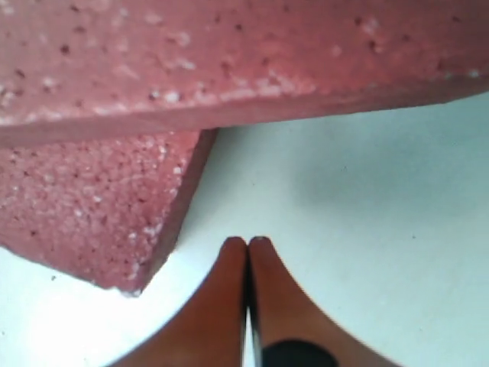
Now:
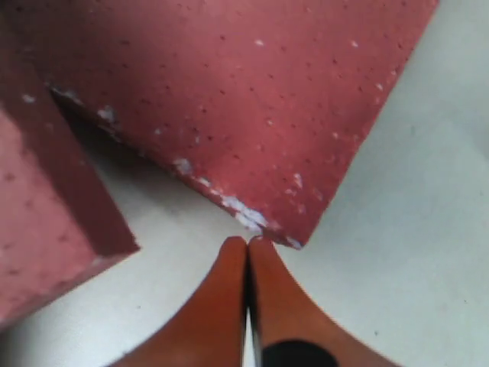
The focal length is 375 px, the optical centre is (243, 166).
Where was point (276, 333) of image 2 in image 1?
on the gripper
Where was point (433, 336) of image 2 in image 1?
out of view
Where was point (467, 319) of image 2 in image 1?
out of view
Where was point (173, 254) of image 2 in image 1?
out of view
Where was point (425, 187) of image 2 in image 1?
out of view
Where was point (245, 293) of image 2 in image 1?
on the gripper
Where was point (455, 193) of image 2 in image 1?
out of view
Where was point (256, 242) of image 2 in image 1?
on the gripper
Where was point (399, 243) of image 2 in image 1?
out of view
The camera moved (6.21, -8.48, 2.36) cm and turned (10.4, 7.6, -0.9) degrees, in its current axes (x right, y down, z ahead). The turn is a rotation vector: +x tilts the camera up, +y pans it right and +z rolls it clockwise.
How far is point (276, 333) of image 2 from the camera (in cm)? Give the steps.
Same point in image 1: it moves with the camera, so can't triangulate
Depth by eye ≈ 6.8 cm
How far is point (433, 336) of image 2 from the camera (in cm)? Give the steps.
Same point in image 1: out of view, so can't triangulate
Depth by eye ≈ 16.7 cm
